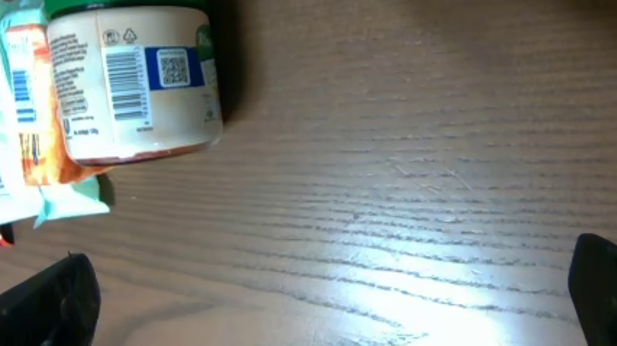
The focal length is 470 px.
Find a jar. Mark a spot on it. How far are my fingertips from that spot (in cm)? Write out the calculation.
Where the fingertips would meet: pixel (320, 286), depth ≈ 9.5 cm
Jar: pixel (131, 44), depth ≈ 18.0 cm
Forward = object depth - fingertip depth = 18.0 - 9.5 = 8.5 cm
Right of the fingertips ≈ -7.3 cm
Down from the fingertips ≈ -6.2 cm
Straight-line distance = √(forward² + right² + down²) = √(8.5² + (-7.3)² + (-6.2)²) = 12.8 cm
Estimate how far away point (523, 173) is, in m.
0.19
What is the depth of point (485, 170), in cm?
19.2
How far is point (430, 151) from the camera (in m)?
0.20
